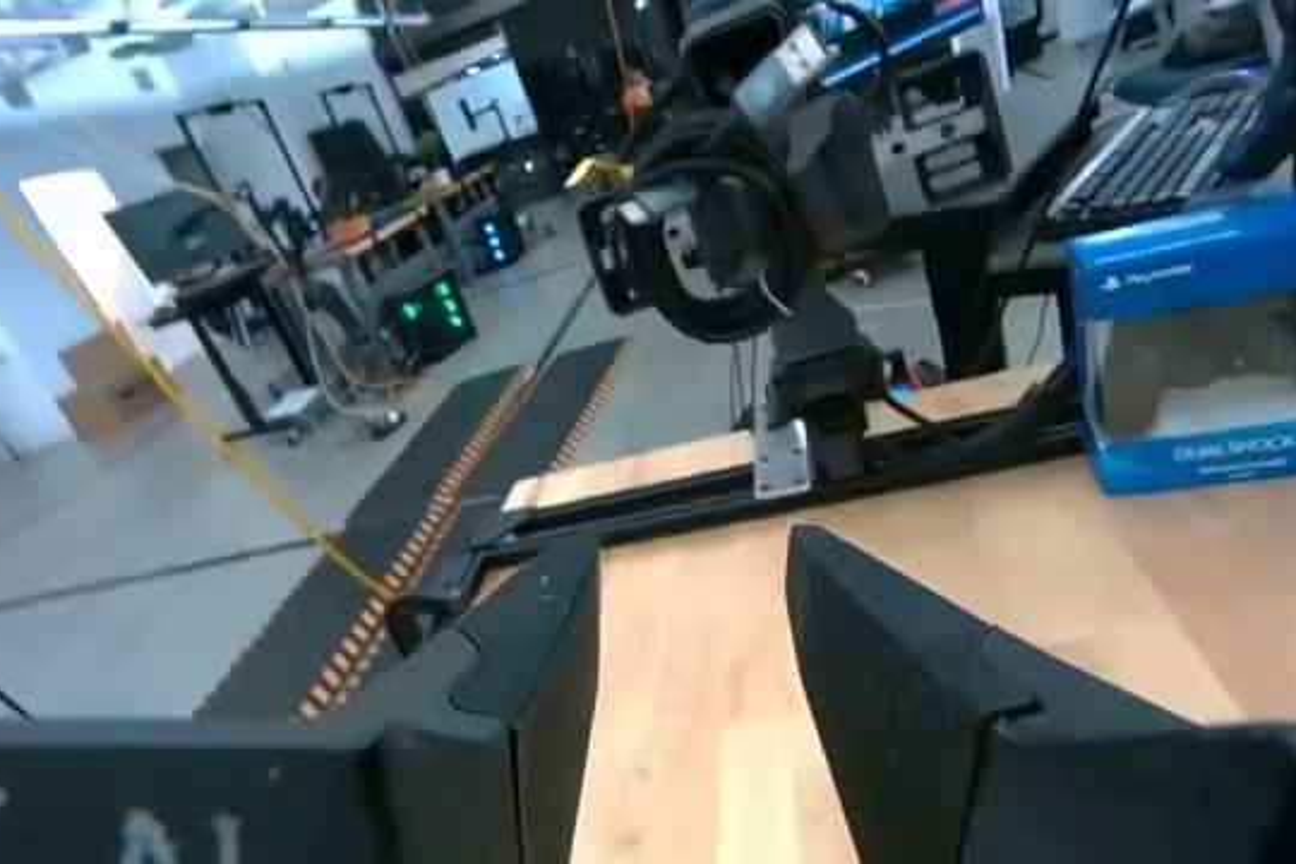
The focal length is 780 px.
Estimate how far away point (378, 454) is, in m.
3.74
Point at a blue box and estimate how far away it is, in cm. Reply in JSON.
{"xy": [1225, 291], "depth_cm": 48.8}
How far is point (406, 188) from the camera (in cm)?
565.9
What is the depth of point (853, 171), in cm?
31.7
